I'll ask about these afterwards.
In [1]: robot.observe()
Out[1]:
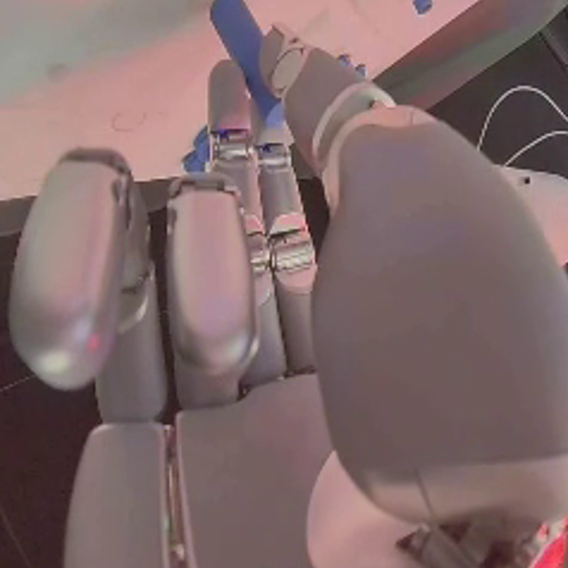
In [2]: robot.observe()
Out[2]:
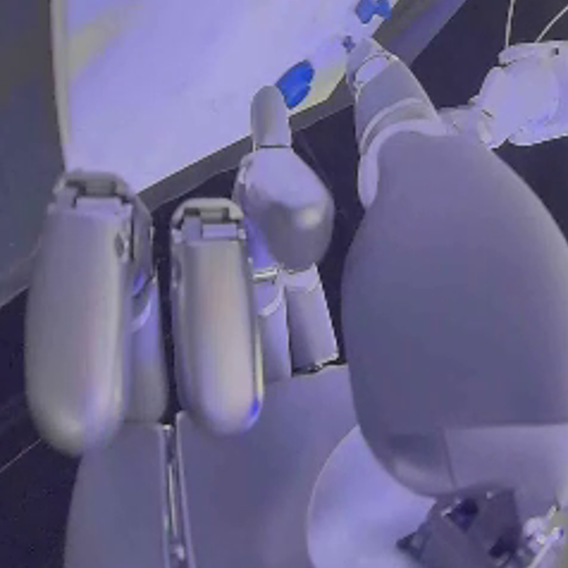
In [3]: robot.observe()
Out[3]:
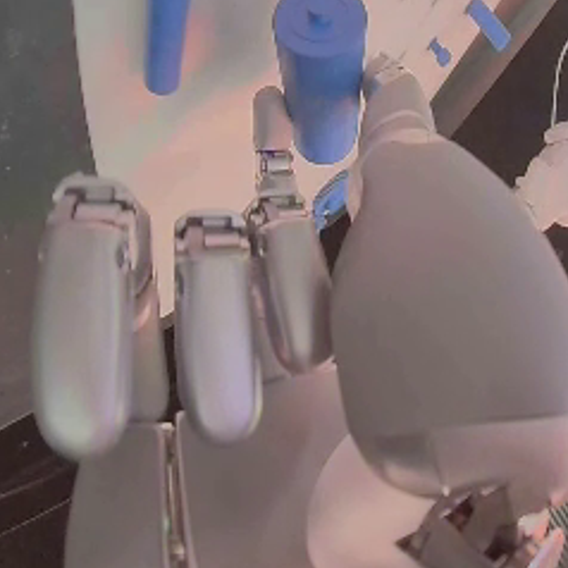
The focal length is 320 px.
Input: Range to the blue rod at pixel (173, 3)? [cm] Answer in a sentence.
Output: Looking through the camera, the blue rod at pixel (173, 3) is about 7.8 cm away.
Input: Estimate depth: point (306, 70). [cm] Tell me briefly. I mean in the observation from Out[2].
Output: The camera depth at point (306, 70) is 31.4 cm.
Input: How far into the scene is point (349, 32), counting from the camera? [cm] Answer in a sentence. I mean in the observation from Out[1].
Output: Seen from the camera, point (349, 32) lies at a depth of 20.3 cm.
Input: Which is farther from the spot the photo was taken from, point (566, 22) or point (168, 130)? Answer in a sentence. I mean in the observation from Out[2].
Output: Looking at point (566, 22) and point (168, 130), the one further back is point (566, 22).
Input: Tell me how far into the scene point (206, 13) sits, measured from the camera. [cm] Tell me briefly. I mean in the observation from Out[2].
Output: The camera is separated from point (206, 13) by 17.1 cm.
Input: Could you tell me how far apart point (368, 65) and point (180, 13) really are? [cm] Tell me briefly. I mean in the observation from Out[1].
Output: distance from point (368, 65) to point (180, 13) is roughly 20.6 cm
